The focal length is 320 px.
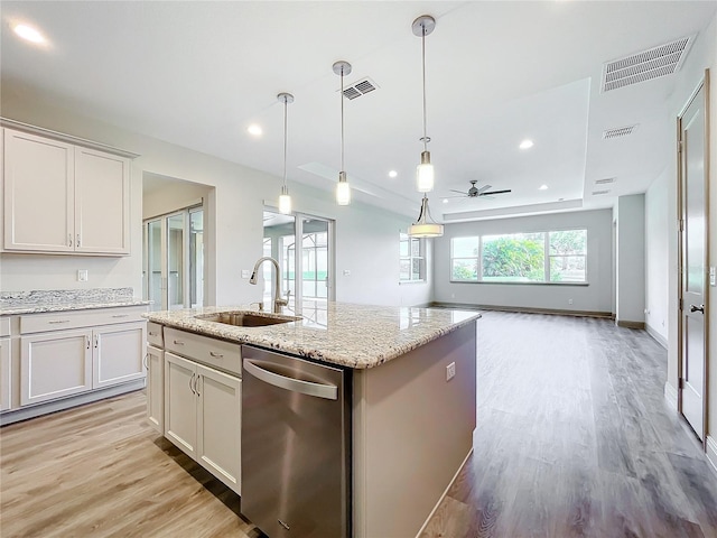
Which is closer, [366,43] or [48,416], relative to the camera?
[366,43]

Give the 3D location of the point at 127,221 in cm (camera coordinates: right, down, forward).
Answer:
(-230, -47, 318)

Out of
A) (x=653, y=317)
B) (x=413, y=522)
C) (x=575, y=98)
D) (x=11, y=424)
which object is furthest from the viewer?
(x=653, y=317)

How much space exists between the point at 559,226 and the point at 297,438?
8.86 metres

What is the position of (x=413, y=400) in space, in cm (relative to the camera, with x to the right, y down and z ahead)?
(24, 58, 140)

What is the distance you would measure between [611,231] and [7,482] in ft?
32.8

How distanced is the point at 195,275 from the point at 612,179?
671cm

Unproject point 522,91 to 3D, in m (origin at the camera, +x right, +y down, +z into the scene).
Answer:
(1.35, -1.47, 2.64)

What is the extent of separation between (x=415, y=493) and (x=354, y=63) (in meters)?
2.65

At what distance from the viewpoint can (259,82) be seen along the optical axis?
256 cm

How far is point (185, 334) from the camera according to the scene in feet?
6.07

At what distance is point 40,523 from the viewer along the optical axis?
1.51m

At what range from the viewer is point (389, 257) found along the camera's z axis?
25.6 ft

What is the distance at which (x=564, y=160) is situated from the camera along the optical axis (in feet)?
15.0

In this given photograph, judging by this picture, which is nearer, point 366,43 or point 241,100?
point 366,43

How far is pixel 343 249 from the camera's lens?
6262 mm

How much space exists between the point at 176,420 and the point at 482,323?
241 inches

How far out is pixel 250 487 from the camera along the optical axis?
4.73 feet

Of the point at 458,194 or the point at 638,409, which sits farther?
the point at 458,194

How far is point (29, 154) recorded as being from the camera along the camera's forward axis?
8.50 feet

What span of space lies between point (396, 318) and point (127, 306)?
2.65 m

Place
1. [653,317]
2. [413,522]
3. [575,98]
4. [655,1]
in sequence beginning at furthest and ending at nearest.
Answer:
[653,317]
[575,98]
[655,1]
[413,522]

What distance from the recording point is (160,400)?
207cm
